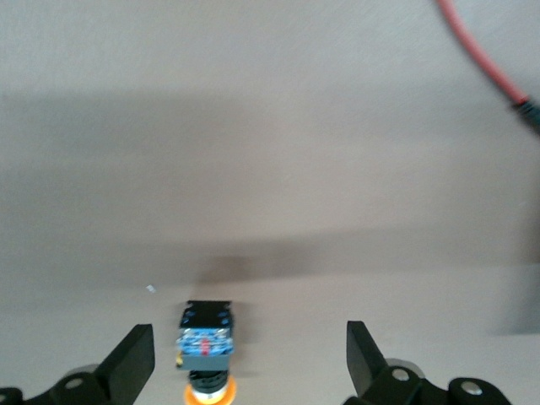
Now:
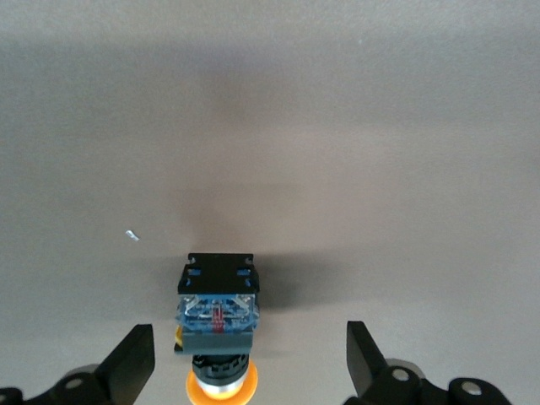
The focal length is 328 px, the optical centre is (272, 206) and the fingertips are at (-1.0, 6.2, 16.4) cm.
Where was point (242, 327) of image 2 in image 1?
[221, 351]
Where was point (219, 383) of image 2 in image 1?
[207, 391]
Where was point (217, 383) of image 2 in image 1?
[205, 391]
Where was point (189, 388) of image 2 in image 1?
[186, 396]
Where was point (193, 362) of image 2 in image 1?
[189, 376]
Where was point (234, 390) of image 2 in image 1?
[218, 397]
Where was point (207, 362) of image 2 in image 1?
[199, 376]
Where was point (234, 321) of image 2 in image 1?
[215, 346]
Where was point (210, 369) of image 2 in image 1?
[201, 381]
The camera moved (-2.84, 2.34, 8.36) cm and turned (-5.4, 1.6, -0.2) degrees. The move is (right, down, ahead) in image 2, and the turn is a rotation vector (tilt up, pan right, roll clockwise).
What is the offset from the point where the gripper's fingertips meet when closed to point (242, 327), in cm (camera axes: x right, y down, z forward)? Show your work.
Same point in image 1: (221, 351)
Lens distortion: small
Corrected for the turn = (221, 351) rotated by (5.4, -1.6, 0.2) degrees = (213, 316)
Shift in x = 213 - 242 = -29 px
Pixels from centre = 213 - 272 = -59 px
Depth = (focal length * move right - pixels from centre * move ahead) / shift = (328 * (-2.84) - (-59) * 8.36) / (-29) = (-931.52 - (-493.24)) / (-29) = -438.28 / (-29) = 15.1 cm
Right of the camera = (x - centre x) * depth / focal length = (242 - 272) * 15.1 / 328 = -1.4 cm
Down from the camera = (y - centre y) * depth / focal length = (327 - 206) * 15.1 / 328 = 5.6 cm
Offset = (right, down, depth) - fingertips = (-1.4, 5.6, 15.1) - (-1.0, 6.2, 16.4) = (-0.4, -0.6, -1.3) cm
Would closing now pinch that exact spot? yes
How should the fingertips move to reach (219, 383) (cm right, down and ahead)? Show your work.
Same point in image 1: (207, 391)
Lens distortion: small
Corrected for the turn = (207, 391) rotated by (5.4, -1.6, 0.2) degrees = (200, 353)
Shift in y = 353 - 383 = -30 px
Pixels from centre = 353 - 206 = 147 px
Depth = (focal length * move down - pixels from centre * move ahead) / shift = (328 * 2.34 - 147 * 8.36) / (-30) = (767.52 - 1228.92) / (-30) = -461.4 / (-30) = 15.4 cm
Right of the camera = (x - centre x) * depth / focal length = (219 - 272) * 15.4 / 328 = -2.5 cm
Down from the camera = (y - centre y) * depth / focal length = (383 - 206) * 15.4 / 328 = 8.3 cm
Offset = (right, down, depth) - fingertips = (-2.5, 8.3, 15.4) - (-1.0, 6.2, 16.4) = (-1.5, 2.1, -1.0) cm
Would closing now pinch that exact spot? no
